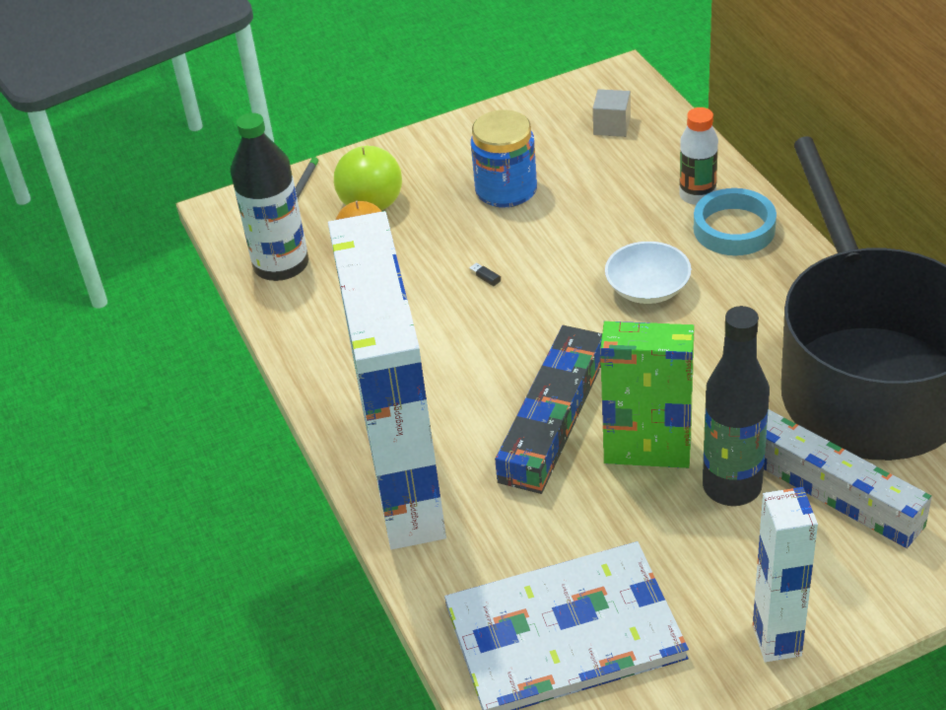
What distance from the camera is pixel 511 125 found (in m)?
1.88

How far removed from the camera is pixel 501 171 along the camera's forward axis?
1.88 metres

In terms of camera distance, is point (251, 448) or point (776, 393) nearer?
point (776, 393)

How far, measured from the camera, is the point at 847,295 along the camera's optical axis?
168.5 cm

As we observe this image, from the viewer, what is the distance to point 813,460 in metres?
1.53

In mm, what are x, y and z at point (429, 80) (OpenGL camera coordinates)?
(-92, 574, -3264)

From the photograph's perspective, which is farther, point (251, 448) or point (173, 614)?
point (251, 448)

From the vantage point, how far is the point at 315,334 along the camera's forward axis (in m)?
1.79

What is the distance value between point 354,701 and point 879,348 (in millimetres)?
927

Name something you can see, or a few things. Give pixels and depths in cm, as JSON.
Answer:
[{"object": "USB stick", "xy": [486, 274], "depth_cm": 182.2}, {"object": "bowl", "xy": [647, 271], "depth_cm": 181.2}]

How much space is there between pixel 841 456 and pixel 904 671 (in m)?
0.75

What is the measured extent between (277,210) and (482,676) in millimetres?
632

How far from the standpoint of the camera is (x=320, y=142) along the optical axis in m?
3.14

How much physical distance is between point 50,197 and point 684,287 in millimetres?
1691

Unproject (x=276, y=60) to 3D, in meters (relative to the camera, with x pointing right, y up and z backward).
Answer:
(-0.424, 0.634, -3.362)

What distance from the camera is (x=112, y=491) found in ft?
8.23

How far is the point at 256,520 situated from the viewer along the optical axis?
244.2 cm

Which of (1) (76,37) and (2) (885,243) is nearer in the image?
(2) (885,243)
